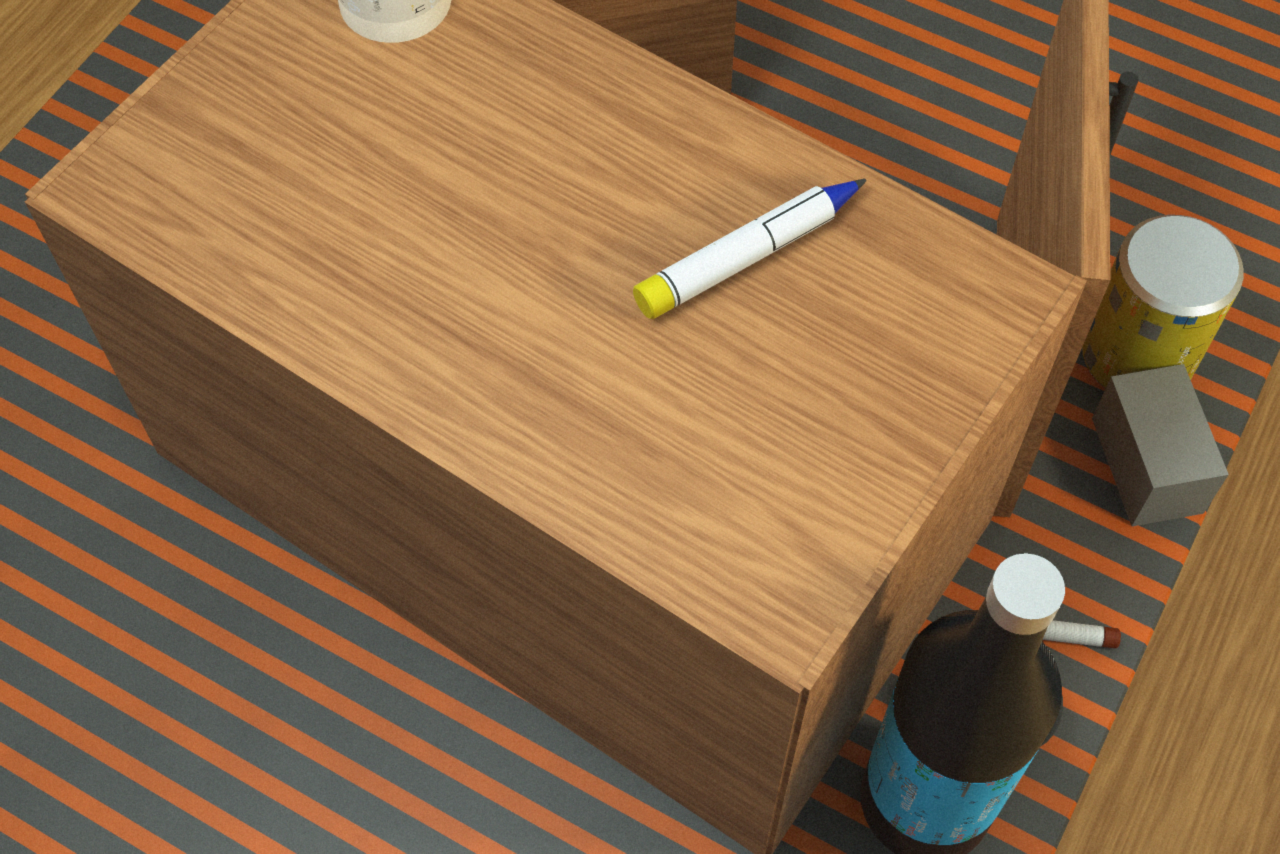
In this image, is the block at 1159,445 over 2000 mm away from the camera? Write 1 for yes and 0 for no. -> 0
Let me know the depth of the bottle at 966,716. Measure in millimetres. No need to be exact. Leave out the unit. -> 790
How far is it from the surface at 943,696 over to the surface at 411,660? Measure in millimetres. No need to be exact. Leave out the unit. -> 362
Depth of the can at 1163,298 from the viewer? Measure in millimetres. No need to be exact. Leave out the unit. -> 1018
